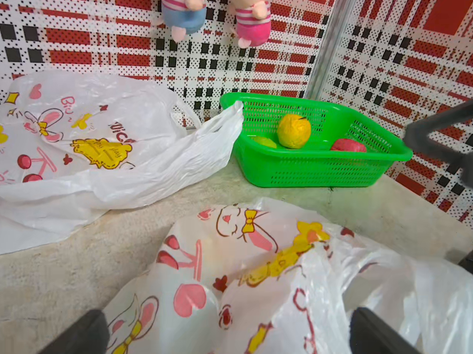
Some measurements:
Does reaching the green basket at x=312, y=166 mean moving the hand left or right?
Right.
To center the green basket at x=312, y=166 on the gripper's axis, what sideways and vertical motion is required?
15.7 cm right, 10.4 cm down.
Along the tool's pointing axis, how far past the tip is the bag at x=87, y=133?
33.3 cm.
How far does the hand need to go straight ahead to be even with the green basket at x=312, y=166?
35.9 cm.
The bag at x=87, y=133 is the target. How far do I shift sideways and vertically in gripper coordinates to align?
22.2 cm left, 3.8 cm down.
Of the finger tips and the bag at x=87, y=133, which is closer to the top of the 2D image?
The bag at x=87, y=133.
